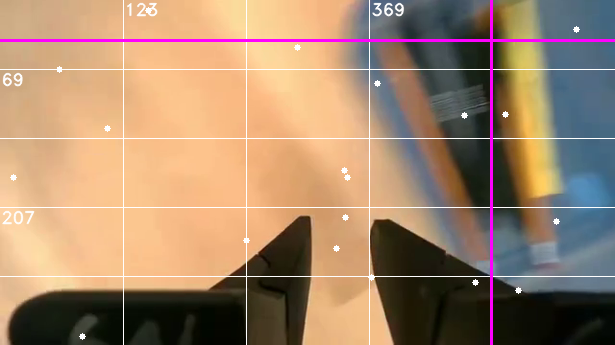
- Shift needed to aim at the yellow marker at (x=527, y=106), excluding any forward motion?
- 132 mm to the right, then 26 mm up
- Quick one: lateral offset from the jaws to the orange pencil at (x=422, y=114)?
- 66 mm to the right
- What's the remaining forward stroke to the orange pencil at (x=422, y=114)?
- 116 mm
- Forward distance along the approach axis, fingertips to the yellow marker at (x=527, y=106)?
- 109 mm
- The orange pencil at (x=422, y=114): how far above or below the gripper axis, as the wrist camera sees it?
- 19 mm up
